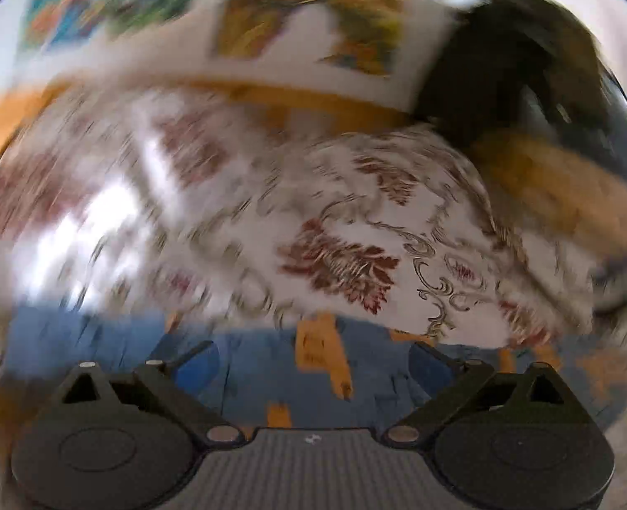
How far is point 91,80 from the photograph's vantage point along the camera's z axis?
0.520 meters

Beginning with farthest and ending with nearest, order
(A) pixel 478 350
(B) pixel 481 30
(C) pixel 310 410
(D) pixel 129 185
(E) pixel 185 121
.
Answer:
1. (B) pixel 481 30
2. (E) pixel 185 121
3. (D) pixel 129 185
4. (A) pixel 478 350
5. (C) pixel 310 410

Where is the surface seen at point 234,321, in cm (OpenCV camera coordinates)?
(-7.2, 6.0, 26.8)

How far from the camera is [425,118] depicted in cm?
72.2

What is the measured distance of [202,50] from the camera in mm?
603

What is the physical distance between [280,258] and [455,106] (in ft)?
1.826

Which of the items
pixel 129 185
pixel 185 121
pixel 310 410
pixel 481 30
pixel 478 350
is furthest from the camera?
pixel 481 30

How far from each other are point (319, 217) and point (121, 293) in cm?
31.7

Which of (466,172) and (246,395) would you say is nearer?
(246,395)

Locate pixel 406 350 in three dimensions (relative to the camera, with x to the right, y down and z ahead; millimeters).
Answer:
(85, 86, 262)

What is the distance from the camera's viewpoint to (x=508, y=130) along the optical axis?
66.8cm

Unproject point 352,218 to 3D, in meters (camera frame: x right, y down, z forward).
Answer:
(0.064, -0.061, 0.505)

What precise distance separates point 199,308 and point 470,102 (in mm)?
676

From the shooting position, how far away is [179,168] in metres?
0.410

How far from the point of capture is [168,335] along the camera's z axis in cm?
19.8

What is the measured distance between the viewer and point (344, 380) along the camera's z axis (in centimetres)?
22.9

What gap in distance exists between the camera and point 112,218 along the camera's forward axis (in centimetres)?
27.8

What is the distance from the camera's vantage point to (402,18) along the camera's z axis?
2.312ft

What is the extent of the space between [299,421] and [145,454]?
0.544 feet

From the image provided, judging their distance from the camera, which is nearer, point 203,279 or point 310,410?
point 310,410

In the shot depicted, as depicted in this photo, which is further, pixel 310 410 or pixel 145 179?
pixel 145 179

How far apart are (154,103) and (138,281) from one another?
0.363 m

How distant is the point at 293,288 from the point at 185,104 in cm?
42.5
